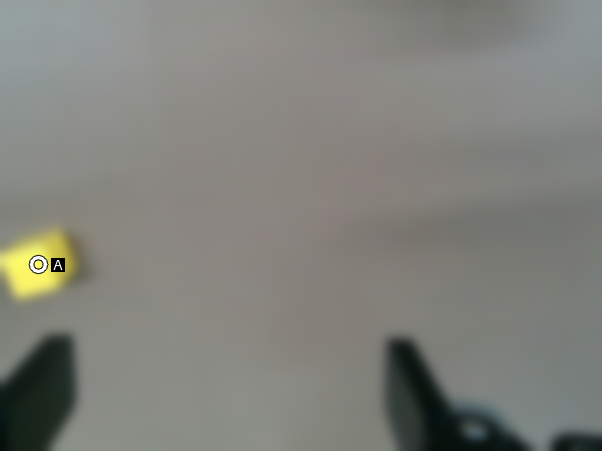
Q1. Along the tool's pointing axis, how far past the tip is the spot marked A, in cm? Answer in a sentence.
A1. The along-axis distance from the fingertips to the spot marked A works out to 36.5 centimeters.

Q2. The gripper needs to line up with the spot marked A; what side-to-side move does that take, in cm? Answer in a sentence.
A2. For the fingers to line up with the spot marked A, the hand should shift 22.0 centimeters left.

